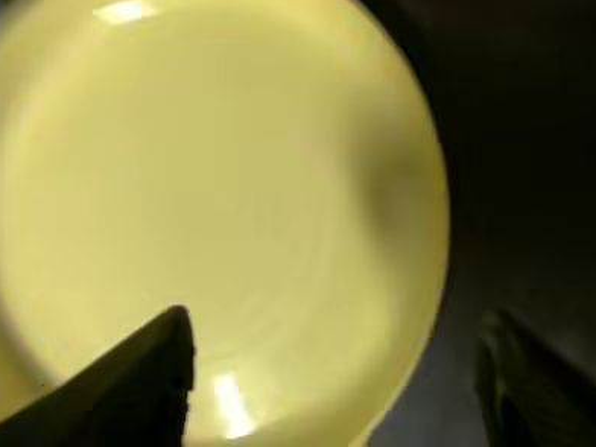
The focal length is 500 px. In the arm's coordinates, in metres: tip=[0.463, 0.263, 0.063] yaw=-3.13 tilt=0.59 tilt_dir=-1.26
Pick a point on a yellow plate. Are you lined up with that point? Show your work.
Yellow plate: at (181, 151)
Going straight down, the gripper lands at: (369, 308)
Offset right in the image ~ -0.065 m
Offset up in the image ~ 0.051 m
Image right, in the arm's axes = (cos(yaw), sin(yaw)) = (cos(-3.13), sin(-3.13)) = (-1.000, -0.012)
Image up, in the arm's axes = (-sin(yaw), cos(yaw)) = (0.012, -1.000)
Move = offset right * image right + offset up * image up = -0.065 * (-1.000, -0.012) + 0.051 * (0.012, -1.000) = (0.066, -0.050) m
Target = tip + move = (0.463, 0.263) + (0.066, -0.050) = (0.529, 0.213) m
Distance to move = sqrt(0.066**2 + (-0.050)**2) = 0.083 m
Lined up (within 0.02 m)? 0.083 >= 0.02, so no
